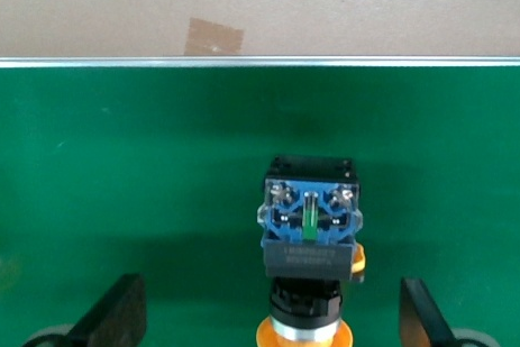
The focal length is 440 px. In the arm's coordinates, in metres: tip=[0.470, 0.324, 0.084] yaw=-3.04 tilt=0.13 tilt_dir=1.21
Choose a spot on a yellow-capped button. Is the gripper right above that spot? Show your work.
Yellow-capped button: at (308, 252)
Where the gripper would land: (276, 288)
Gap right in the picture ≈ 0.013 m
Gap up in the picture ≈ 0.023 m
Picture right, in the arm's axes = (cos(yaw), sin(yaw)) = (cos(-3.04), sin(-3.04)) = (-0.995, -0.101)
Picture up, in the arm's axes = (-sin(yaw), cos(yaw)) = (0.101, -0.995)
Move = gap right · picture right + gap up · picture up = 0.013 · (-0.995, -0.101) + 0.023 · (0.101, -0.995) = (-0.011, -0.024) m
Goal = tip + move = (0.470, 0.324) + (-0.011, -0.024) = (0.459, 0.300) m
Distance to move = √((-0.011)² + (-0.024)²) = 0.026 m
Lined up (within 0.02 m)? 0.026 ≥ 0.02, so no
